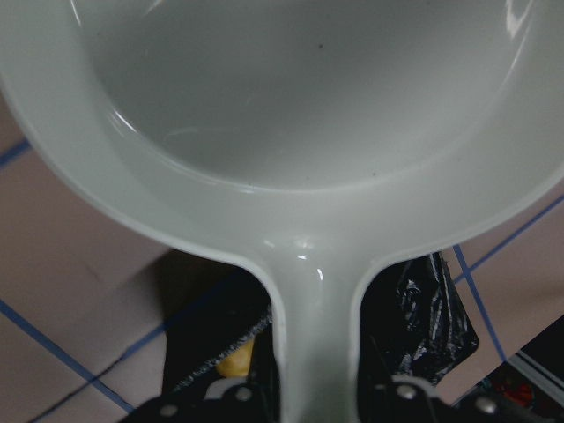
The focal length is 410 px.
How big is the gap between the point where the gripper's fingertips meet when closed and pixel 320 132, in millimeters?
99

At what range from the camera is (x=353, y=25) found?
0.584 ft

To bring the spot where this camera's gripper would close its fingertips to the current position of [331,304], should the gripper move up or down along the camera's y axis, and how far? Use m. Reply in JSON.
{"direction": "up", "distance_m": 0.026}

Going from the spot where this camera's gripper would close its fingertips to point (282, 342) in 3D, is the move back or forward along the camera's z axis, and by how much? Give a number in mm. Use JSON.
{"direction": "back", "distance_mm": 28}

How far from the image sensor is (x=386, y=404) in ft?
0.361

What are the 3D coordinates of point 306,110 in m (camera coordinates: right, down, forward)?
(0.010, -0.047, 0.189)

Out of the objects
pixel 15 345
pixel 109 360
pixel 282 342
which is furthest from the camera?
pixel 109 360

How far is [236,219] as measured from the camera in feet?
0.540

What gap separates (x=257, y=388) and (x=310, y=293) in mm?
37

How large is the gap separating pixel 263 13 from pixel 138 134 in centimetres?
7.6

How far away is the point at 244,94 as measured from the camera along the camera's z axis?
0.615ft

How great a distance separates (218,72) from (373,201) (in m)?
0.090

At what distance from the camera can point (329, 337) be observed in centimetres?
13.5

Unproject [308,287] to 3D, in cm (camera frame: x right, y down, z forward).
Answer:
(0.9, 2.6, 14.3)

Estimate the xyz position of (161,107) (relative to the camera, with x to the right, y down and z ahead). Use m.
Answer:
(-0.055, -0.047, 0.185)

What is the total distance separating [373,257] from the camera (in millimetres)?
146

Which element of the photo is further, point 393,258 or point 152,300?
point 152,300

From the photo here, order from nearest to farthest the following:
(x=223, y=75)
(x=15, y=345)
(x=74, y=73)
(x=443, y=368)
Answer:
(x=74, y=73), (x=223, y=75), (x=15, y=345), (x=443, y=368)

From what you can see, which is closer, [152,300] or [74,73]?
[74,73]

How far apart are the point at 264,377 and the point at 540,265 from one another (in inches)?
26.86

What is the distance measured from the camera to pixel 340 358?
13.2 centimetres

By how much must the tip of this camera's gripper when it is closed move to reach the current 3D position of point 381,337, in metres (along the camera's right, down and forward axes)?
(0.099, 0.086, 0.307)

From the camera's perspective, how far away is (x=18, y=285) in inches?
16.27

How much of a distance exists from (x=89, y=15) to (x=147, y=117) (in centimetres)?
4.6

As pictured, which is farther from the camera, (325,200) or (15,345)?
(15,345)

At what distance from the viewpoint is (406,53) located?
0.596 feet

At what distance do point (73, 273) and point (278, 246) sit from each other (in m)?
0.354
